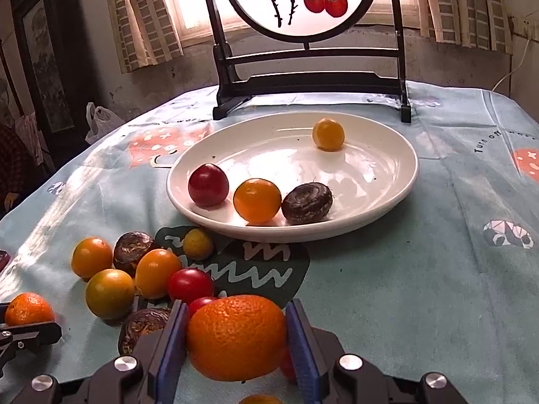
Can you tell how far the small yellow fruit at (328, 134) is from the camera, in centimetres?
32.0 centimetres
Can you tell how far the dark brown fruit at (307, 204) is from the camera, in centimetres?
22.4 centimetres
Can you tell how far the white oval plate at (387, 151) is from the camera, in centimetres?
28.9 centimetres
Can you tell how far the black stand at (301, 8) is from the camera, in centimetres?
39.9 centimetres
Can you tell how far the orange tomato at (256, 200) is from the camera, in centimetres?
23.2 centimetres
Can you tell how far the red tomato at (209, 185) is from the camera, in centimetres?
26.8 centimetres
